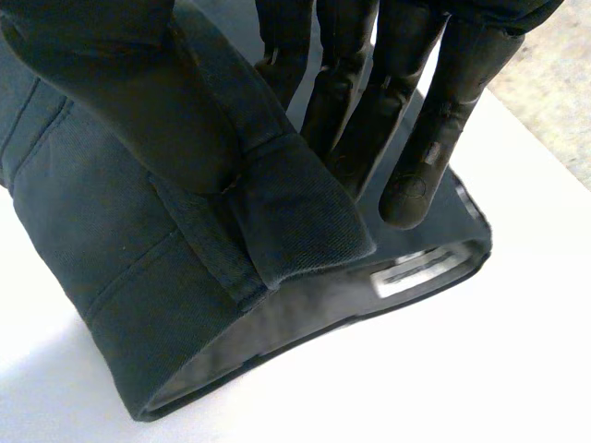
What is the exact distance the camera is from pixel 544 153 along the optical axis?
58.6cm

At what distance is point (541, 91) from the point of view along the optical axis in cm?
58.6

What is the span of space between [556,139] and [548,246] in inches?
12.02

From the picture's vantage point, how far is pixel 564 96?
1.868 feet

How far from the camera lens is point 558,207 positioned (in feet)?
1.569

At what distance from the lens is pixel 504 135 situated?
538 millimetres

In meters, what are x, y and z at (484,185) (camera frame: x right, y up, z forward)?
(0.215, 0.036, 0.405)

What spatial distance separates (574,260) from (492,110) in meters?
0.281

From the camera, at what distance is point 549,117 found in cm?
59.1

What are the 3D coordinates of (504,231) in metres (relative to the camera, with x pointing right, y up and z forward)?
(0.215, -0.013, 0.366)

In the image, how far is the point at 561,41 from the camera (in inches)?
21.60

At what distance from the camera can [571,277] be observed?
0.374 m

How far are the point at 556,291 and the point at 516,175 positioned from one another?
0.183 m

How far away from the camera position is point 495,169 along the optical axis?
0.446 meters

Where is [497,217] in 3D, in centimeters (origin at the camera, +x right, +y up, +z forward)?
(21.4, 0.1, 37.7)
